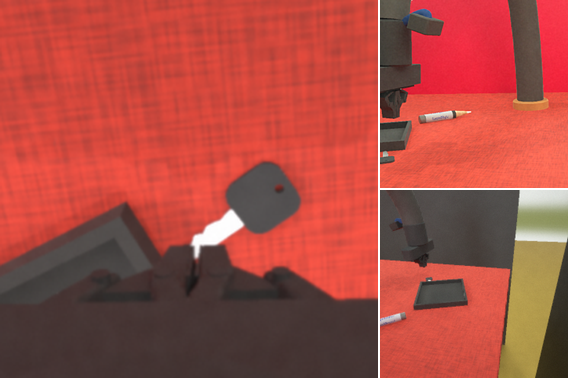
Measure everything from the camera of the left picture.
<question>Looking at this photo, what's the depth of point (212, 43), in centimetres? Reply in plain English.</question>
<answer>In camera coordinates, point (212, 43) has a depth of 18.4 cm.</answer>
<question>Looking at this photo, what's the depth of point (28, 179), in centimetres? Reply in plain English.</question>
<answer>In camera coordinates, point (28, 179) has a depth of 20.5 cm.</answer>
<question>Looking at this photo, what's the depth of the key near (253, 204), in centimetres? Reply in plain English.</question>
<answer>In camera coordinates, the key near (253, 204) has a depth of 20.2 cm.</answer>
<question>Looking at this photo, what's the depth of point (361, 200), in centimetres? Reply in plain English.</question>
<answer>In camera coordinates, point (361, 200) has a depth of 20.3 cm.</answer>
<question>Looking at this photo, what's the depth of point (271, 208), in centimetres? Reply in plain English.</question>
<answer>In camera coordinates, point (271, 208) has a depth of 20.2 cm.</answer>
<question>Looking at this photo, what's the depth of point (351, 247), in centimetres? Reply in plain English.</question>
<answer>In camera coordinates, point (351, 247) has a depth of 21.0 cm.</answer>
